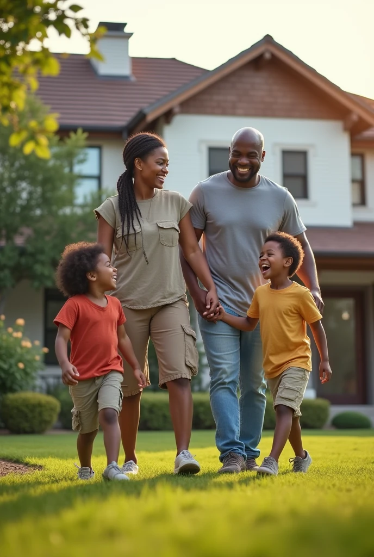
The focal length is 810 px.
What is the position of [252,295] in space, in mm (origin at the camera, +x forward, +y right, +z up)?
(6293, 511, -129)

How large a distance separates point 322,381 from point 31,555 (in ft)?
11.9

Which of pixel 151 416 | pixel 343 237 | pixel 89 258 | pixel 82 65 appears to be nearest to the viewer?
pixel 89 258

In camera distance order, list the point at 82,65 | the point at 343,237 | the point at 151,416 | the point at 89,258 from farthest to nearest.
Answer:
the point at 82,65, the point at 343,237, the point at 151,416, the point at 89,258

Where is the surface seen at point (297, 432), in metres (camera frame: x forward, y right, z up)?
(5.76, 0.79, -1.10)

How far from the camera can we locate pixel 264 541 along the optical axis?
2.62 meters

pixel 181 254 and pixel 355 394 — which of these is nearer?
pixel 181 254

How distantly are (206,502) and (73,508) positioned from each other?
0.57 meters

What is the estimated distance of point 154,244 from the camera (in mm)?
5840

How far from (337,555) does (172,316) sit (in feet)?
11.2

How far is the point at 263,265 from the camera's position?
5.87m

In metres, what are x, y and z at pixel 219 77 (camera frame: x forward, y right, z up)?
(19.53, 0.80, 4.86)

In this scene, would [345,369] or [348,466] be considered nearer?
[348,466]

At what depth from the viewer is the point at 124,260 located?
5.91m

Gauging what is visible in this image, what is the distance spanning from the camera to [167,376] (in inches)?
226

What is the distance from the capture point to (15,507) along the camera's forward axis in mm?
3621

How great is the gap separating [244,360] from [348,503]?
274 cm

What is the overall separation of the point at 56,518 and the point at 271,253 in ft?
10.4

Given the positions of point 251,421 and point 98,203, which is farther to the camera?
point 98,203

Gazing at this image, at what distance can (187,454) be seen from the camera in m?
5.38

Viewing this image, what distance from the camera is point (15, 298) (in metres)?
19.8

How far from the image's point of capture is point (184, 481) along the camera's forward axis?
15.6ft

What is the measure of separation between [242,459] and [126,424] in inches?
35.1
